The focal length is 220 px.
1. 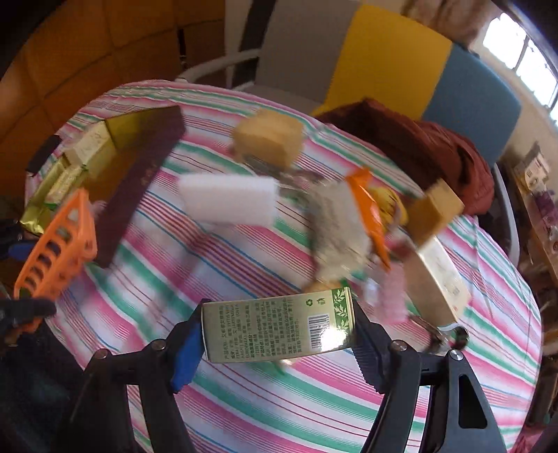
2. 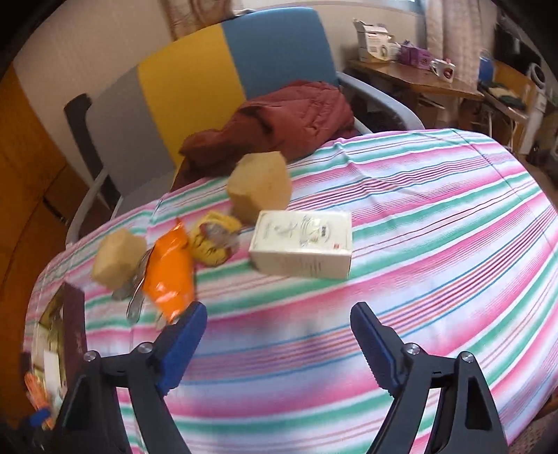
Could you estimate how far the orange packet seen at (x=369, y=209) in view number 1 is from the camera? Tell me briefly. Maybe 20.8 centimetres.
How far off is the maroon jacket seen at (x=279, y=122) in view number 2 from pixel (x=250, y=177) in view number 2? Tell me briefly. About 10.4 centimetres.
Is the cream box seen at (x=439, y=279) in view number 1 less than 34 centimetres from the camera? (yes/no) Yes.
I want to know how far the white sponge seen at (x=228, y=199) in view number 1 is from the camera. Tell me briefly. I'd say 21.0 centimetres.
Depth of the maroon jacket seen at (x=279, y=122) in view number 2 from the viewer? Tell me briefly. 26.1 centimetres, roughly.
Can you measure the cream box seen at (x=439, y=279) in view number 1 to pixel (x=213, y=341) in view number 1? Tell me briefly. It comes to 24.2 centimetres.
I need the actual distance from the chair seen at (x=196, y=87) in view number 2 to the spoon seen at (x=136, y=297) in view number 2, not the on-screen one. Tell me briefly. About 75.9 centimetres apart.
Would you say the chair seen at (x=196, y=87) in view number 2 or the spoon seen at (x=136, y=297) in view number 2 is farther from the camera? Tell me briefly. the chair
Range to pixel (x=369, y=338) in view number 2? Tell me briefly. Pixel (x=369, y=338) in view number 2 sits about 8.4 centimetres away.
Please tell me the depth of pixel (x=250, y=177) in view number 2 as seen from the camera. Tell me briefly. 22.8 centimetres or so.
